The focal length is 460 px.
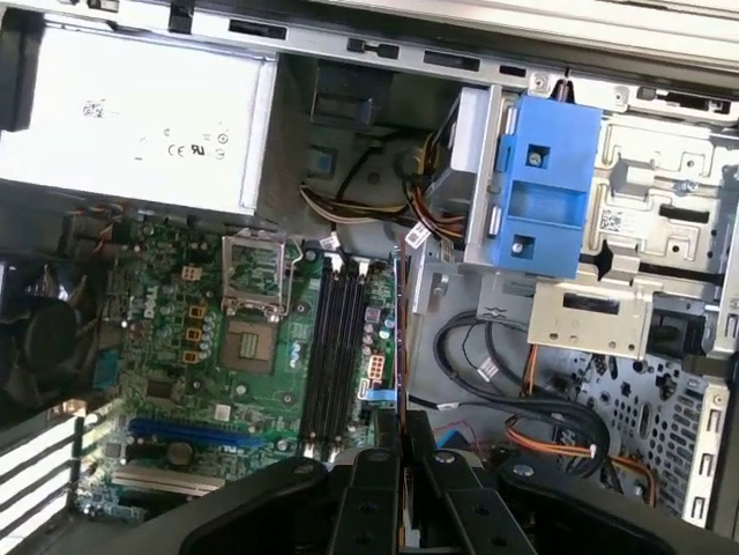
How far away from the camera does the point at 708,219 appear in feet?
0.74

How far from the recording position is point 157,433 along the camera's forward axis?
365 millimetres

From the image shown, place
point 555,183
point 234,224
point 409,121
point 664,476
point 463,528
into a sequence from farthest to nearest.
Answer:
point 234,224 > point 409,121 > point 664,476 > point 555,183 > point 463,528

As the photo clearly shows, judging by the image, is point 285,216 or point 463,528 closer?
point 463,528

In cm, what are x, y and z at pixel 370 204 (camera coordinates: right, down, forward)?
(0.0, -6.5, 37.5)

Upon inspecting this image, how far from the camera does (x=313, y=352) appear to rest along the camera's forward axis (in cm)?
36.5

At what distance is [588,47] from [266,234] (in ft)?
0.76

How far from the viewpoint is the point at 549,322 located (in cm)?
22.6

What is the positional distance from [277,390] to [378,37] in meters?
0.27

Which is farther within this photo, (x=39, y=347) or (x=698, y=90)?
(x=39, y=347)

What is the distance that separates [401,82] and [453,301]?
0.644 ft

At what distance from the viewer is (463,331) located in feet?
1.26

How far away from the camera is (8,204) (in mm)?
248

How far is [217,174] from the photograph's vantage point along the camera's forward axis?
22.3cm

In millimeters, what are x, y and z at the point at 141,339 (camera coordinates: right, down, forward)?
(-186, 46, 368)

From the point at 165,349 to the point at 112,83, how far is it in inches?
8.48

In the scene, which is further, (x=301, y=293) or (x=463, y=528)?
(x=301, y=293)

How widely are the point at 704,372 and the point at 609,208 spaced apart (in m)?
0.09

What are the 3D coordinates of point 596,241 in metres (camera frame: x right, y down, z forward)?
(0.112, -0.021, 0.225)

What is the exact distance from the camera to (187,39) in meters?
0.22

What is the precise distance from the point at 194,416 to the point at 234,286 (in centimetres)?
11.3

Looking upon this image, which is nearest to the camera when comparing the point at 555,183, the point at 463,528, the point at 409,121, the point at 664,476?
the point at 463,528

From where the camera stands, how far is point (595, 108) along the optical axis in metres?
0.22
